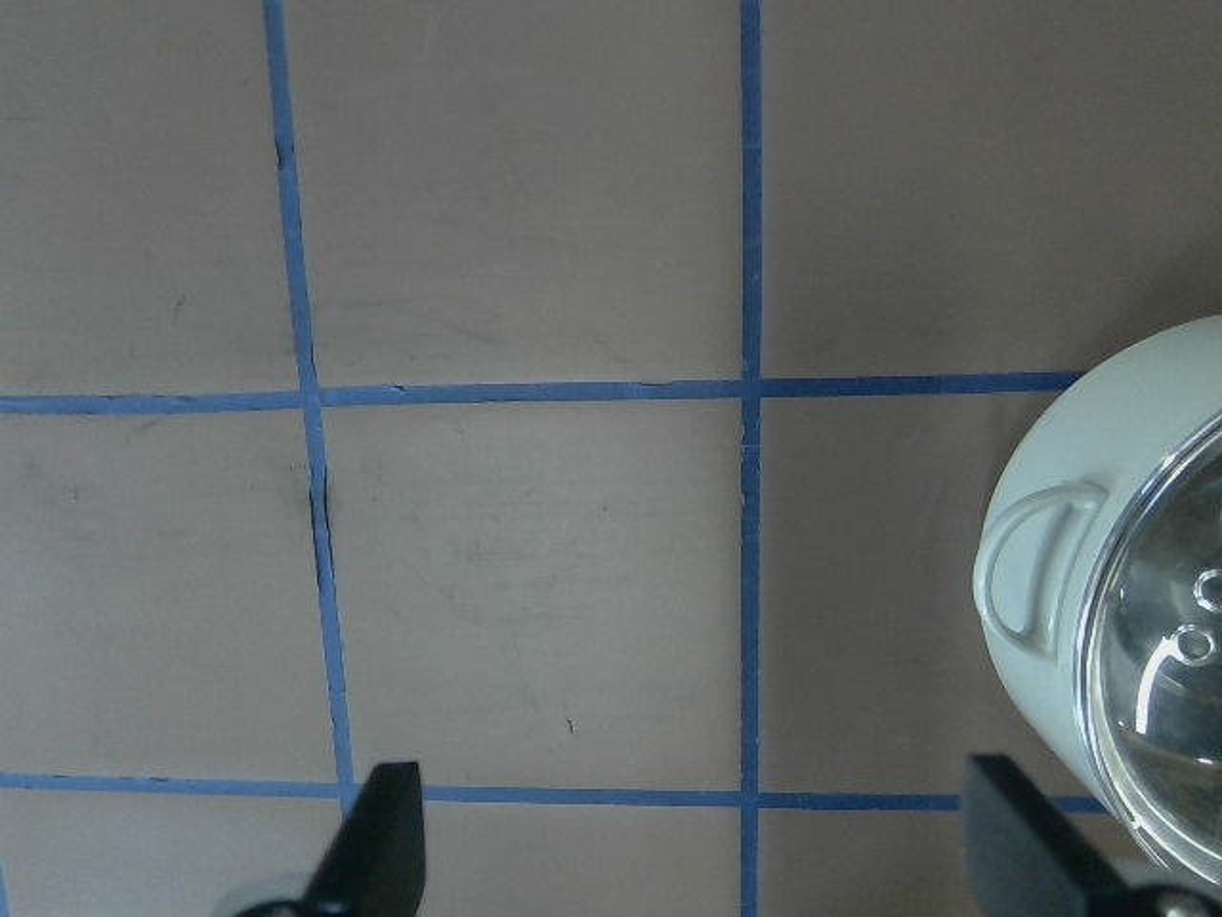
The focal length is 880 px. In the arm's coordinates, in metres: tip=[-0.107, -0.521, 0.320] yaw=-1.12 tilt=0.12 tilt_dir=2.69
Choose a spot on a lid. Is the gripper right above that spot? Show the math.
Lid: pixel (1152, 673)
Spot straight below the gripper: (696, 462)
Error right in the picture: about 0.215 m
Error up in the picture: about -0.090 m
Picture right, in the arm's axes = (cos(yaw), sin(yaw)) = (cos(-1.12), sin(-1.12)) = (0.436, -0.900)
Picture up, in the arm's axes = (-sin(yaw), cos(yaw)) = (0.900, 0.436)
Move = error right * picture right + error up * picture up = 0.215 * (0.436, -0.900) + (-0.090) * (0.900, 0.436) = (0.013, -0.233) m
New position = tip + move = (-0.107, -0.521) + (0.013, -0.233) = (-0.094, -0.754) m
Distance to move = sqrt(0.013^2 + (-0.233)^2) = 0.233 m
Lined up (within 0.02 m)? 0.233 >= 0.02, so no
